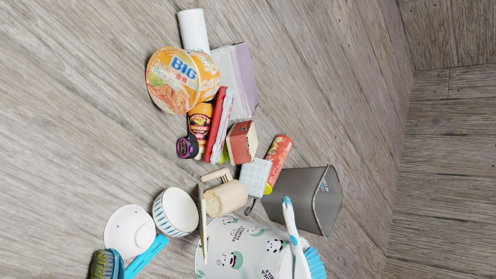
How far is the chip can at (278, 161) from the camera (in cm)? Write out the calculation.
Edges: (289, 137), (263, 194)
Physical size parallel to the image plane ≈ 21.1 cm
Size in the image = √((289 - 263)² + (194 - 137)²) = 63 px
Focal length ≈ 360 px
Depth = focal length × physical size / size in the image = 360 × 21.1 / 63 = 120.6 cm
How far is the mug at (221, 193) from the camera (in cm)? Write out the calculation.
Edges: (205, 208), (247, 192)
Physical size parallel to the image plane ≈ 12.5 cm
Size in the image = √((247 - 205)² + (208 - 192)²) = 45 px
Depth = focal length × physical size / size in the image = 360 × 12.5 / 45 = 100.0 cm
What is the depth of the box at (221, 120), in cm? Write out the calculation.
Edges: (228, 86), (211, 163)
Physical size parallel to the image plane ≈ 20.1 cm
Size in the image = √((228 - 211)² + (163 - 86)²) = 79 px
Depth = focal length × physical size / size in the image = 360 × 20.1 / 79 = 91.6 cm
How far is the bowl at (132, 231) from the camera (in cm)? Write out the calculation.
Edges: (129, 204), (129, 258)
Physical size parallel to the image plane ≈ 11.6 cm
Size in the image = 258 - 204 = 54 px
Depth = focal length × physical size / size in the image = 360 × 11.6 / 54 = 77.3 cm
